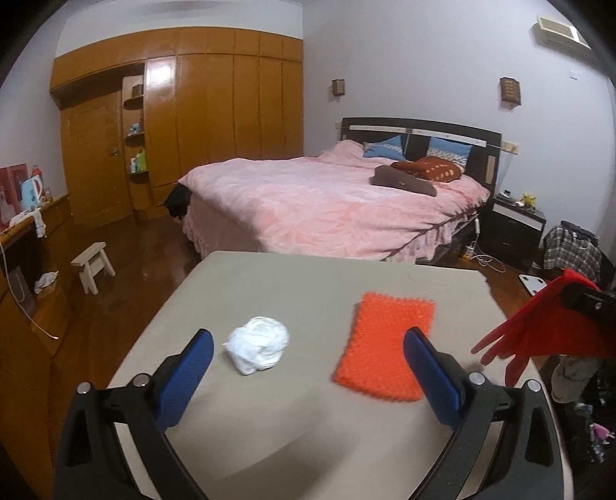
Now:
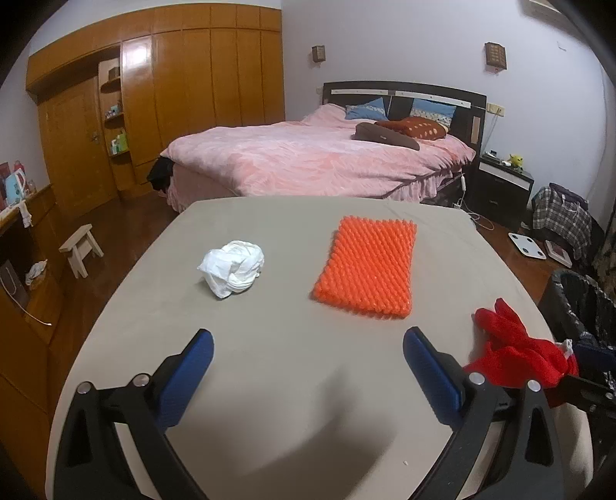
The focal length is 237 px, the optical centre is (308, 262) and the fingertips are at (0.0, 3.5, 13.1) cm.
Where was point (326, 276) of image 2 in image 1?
[347, 362]
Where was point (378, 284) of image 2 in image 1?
[395, 371]
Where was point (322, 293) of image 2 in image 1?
[343, 379]
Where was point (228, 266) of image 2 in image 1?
[255, 350]
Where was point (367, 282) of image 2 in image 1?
[385, 368]
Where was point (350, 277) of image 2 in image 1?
[369, 363]
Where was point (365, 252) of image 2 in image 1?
[385, 334]
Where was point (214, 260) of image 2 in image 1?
[241, 343]
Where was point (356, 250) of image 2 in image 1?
[376, 332]
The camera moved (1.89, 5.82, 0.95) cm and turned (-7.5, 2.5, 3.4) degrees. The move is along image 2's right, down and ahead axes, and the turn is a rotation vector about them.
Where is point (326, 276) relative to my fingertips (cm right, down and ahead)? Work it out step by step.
In image 1: (347, 362)
Lens distortion: too large to triangulate
Depth by eye ≈ 23.8 cm
Right of the camera = (x - centre x) · depth / focal length = (326 - 308) · 23.8 / 237 = 1.8 cm
Down from the camera = (y - centre y) · depth / focal length = (276 - 262) · 23.8 / 237 = 1.4 cm
Offset = (right, down, depth) - fingertips = (1.8, 1.4, 23.8) - (0.0, 3.5, 13.1) = (1.8, -2.1, 10.7) cm
Between the fingers? no
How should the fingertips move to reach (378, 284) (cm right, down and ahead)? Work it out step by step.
In image 1: (395, 371)
Lens distortion: too large to triangulate
Depth by eye ≈ 23.0 cm
Right of the camera ≈ 7.1 cm
Down from the camera ≈ 2.3 cm
Offset = (right, down, depth) - fingertips = (7.1, 2.3, 23.0) - (0.0, 3.5, 13.1) = (7.1, -1.2, 9.9) cm
Between the fingers? no
